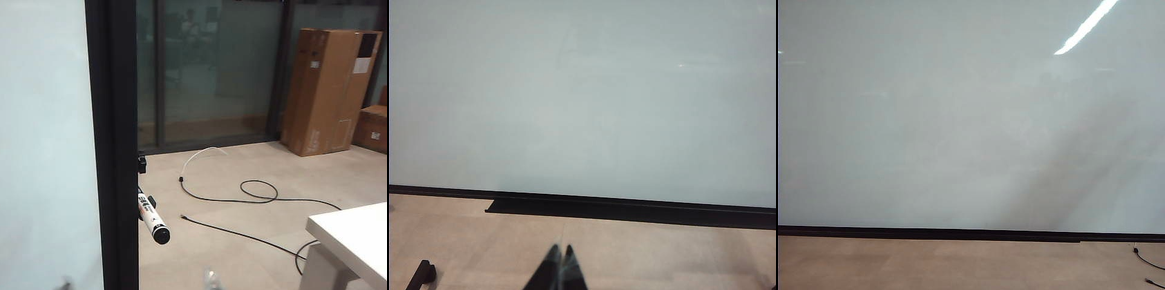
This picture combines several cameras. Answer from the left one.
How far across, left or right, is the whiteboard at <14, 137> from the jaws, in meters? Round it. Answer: 0.12 meters to the left
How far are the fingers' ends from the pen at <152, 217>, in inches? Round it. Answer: approximately 8 inches
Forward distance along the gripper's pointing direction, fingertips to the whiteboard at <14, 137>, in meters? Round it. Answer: approximately 0.17 meters
